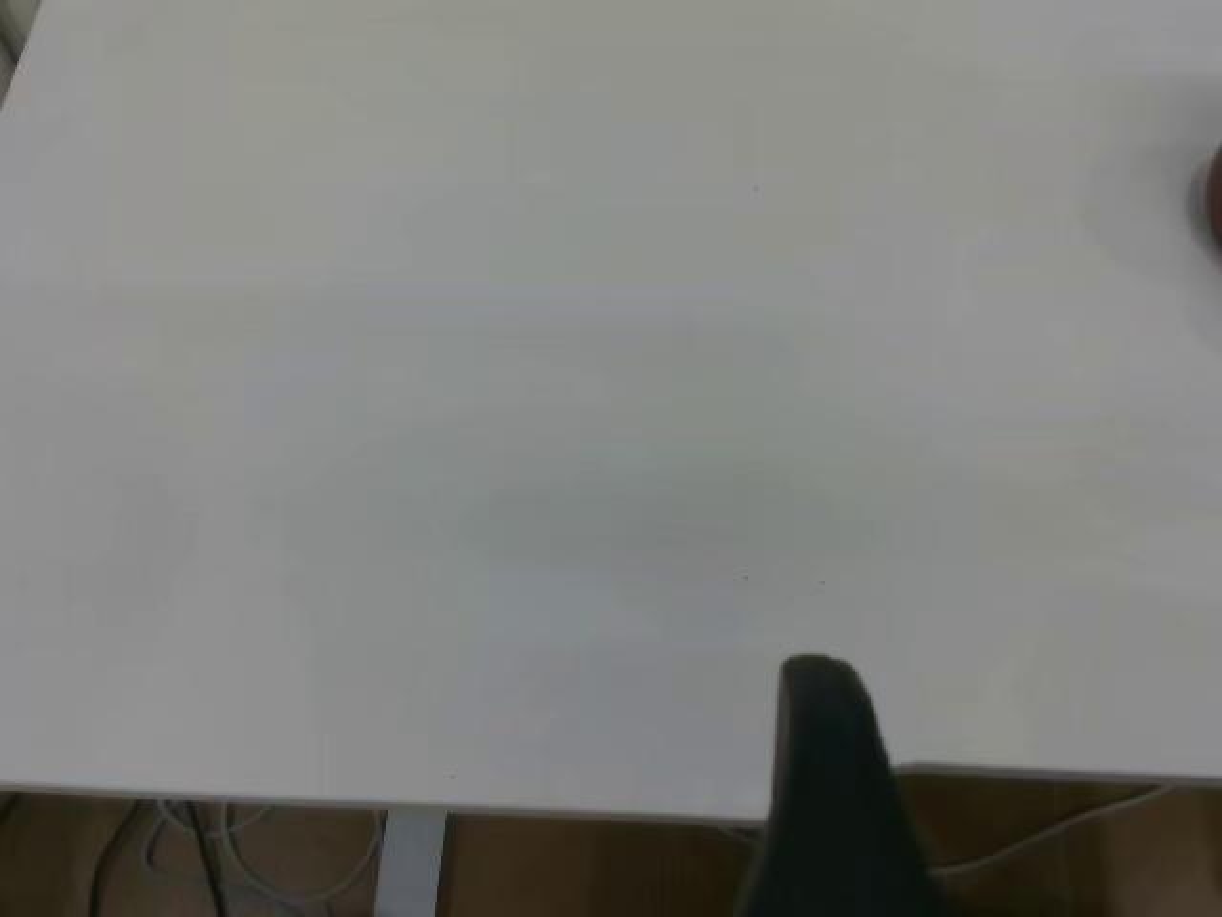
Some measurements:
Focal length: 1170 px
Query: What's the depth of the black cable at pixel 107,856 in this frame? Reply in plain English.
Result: 1.330 m from the camera.
